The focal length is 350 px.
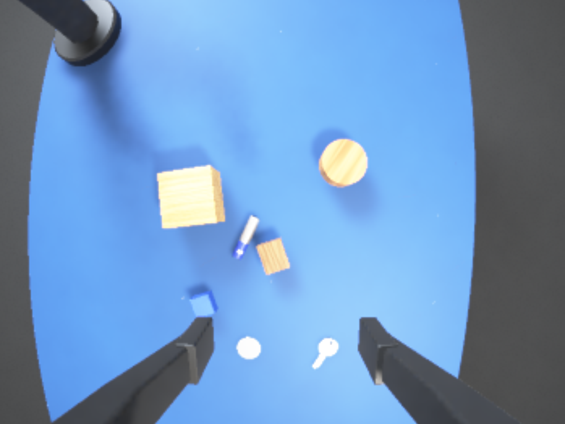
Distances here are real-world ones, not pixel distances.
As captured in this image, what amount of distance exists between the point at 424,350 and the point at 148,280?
312 millimetres

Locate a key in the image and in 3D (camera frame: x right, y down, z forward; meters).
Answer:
(326,350), at (0.045, 0.144, 0.344)

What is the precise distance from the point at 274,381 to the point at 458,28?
46.7cm

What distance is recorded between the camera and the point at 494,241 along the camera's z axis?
1054 millimetres

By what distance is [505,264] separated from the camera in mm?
1053

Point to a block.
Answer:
(272, 256)

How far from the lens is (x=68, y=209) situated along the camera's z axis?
34.7cm

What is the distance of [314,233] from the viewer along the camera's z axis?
34.8 centimetres

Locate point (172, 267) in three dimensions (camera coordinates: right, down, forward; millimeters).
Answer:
(-114, 57, 347)

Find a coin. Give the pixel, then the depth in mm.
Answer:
[248,347], 345 mm

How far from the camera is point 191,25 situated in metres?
0.350

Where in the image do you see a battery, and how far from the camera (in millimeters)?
(246, 237), 338 millimeters

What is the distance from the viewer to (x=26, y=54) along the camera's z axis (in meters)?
1.052

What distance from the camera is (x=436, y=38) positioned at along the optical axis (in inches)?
13.86

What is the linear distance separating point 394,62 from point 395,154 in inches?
4.19

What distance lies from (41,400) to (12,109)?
45.76 inches

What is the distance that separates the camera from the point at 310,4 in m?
0.352

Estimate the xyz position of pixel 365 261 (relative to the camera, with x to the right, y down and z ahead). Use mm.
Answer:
(84, 50, 348)

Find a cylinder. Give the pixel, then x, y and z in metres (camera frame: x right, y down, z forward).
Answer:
[342,162], at (0.056, -0.046, 0.320)
